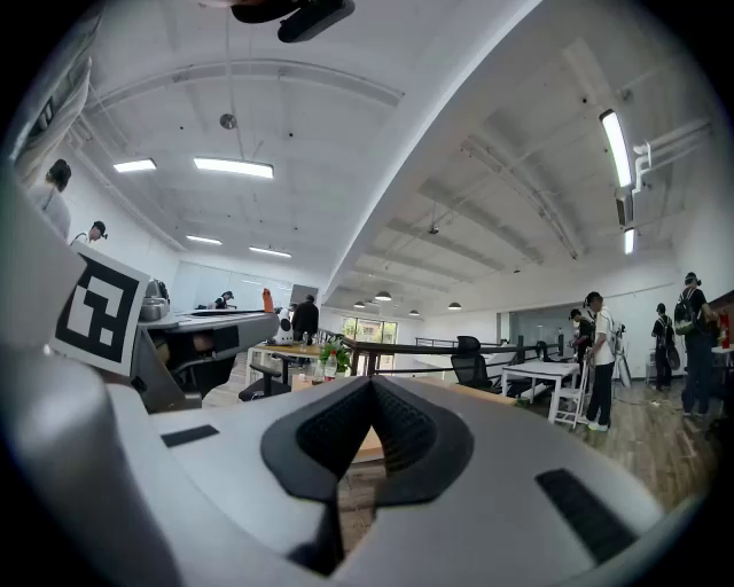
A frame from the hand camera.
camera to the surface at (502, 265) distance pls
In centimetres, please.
533.5
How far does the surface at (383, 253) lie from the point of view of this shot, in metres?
5.494
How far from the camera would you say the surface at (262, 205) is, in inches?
143.6
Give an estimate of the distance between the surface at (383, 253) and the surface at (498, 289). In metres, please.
4.424
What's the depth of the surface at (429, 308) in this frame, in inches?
318.1
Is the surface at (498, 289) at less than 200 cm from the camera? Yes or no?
No.
